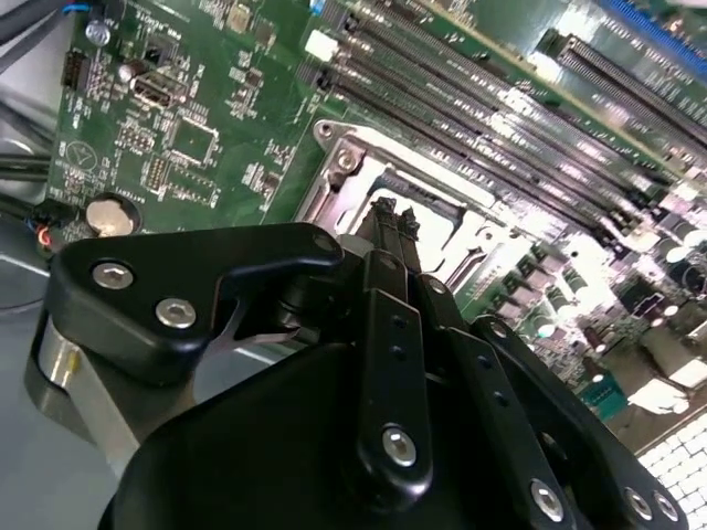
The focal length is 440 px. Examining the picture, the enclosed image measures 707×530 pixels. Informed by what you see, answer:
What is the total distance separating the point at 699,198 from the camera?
18.4 cm

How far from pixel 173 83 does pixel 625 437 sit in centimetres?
27.1

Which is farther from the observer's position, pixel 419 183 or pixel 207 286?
pixel 419 183

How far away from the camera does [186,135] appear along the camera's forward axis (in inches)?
6.90

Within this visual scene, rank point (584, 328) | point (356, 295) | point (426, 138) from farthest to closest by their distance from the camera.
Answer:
1. point (584, 328)
2. point (426, 138)
3. point (356, 295)

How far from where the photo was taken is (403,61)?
0.15 metres

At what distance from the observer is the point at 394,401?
70 mm

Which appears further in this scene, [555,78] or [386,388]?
[555,78]

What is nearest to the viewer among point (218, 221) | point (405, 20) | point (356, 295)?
point (356, 295)

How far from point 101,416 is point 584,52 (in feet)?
0.56

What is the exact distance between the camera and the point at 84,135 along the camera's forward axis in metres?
0.18

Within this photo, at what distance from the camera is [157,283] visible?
0.249ft

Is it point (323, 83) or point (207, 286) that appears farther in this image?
point (323, 83)

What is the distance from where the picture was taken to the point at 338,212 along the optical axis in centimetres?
18.4

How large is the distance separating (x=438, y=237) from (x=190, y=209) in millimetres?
109

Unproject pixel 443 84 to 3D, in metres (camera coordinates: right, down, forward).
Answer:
(0.033, -0.065, 0.159)

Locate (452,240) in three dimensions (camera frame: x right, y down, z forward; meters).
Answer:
(0.044, -0.010, 0.190)

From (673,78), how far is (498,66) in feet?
0.22

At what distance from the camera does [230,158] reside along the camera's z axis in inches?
7.08

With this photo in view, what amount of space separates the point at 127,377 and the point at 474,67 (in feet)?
0.48

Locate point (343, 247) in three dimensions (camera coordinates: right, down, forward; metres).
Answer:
(-0.002, -0.004, 0.127)

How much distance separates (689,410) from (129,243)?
24.9 centimetres

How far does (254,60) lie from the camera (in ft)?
0.53
